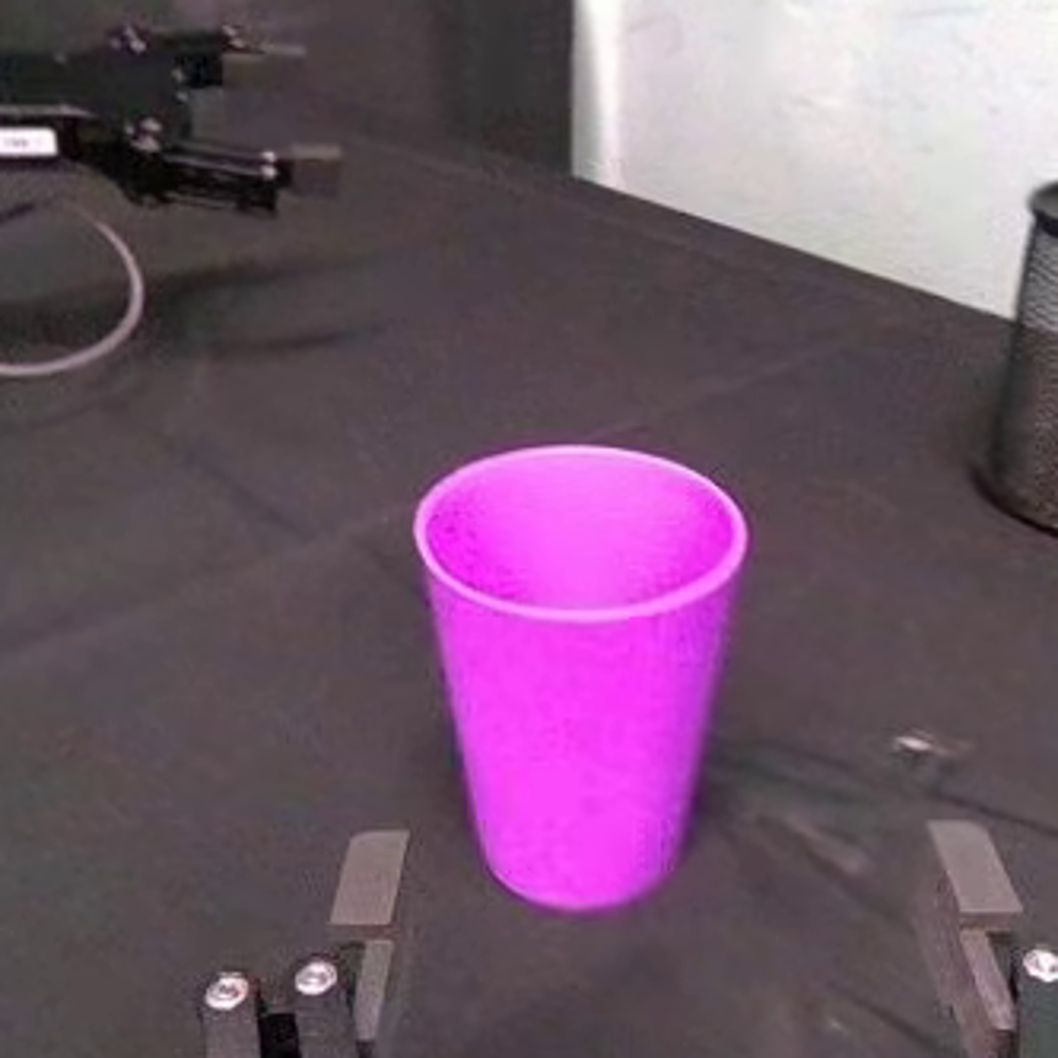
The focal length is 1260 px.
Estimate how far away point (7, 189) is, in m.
0.742
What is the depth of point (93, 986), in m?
0.243
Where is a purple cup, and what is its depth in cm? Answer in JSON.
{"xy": [583, 652], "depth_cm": 21.7}
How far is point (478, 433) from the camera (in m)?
0.462
